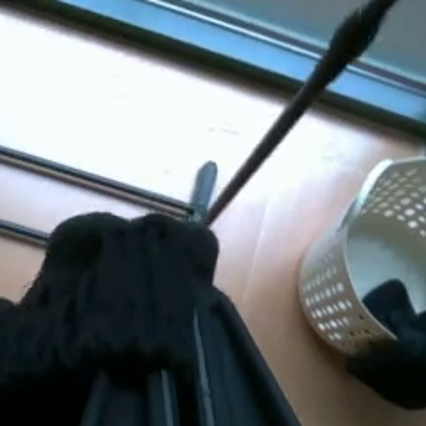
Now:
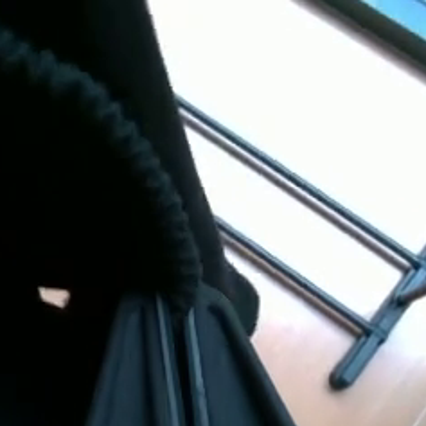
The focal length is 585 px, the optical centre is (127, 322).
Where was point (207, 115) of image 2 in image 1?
out of view
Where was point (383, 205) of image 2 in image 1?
[149, 170]
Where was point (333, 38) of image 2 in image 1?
[61, 40]
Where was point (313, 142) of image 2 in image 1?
[76, 135]
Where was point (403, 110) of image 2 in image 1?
[139, 86]
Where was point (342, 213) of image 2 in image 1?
[119, 187]
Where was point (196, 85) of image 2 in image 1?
out of view
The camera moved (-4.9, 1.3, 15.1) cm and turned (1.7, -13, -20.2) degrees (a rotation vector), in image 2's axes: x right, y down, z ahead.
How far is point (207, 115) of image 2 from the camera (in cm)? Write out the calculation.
Match in image 1: out of view, so can't triangulate
Estimated depth ≈ 121.9 cm
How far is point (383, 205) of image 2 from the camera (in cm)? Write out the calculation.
Match in image 1: (149, 170)
Lens distortion: small
With the camera's turn undone = (149, 170) rotated by (-1.7, 13, 20.2) degrees = (333, 223)
Shift in x = 333 − 383 = -50 px
Pixels from centre = 333 − 127 = 206 px
Depth = (focal length × move right − pixels from centre × move ahead) / shift = (585 × (-4.9) − 206 × 15.1) / (-50) = (-2866.5 − 3110.6) / (-50) = -5977.1 / (-50) = 119.5 cm
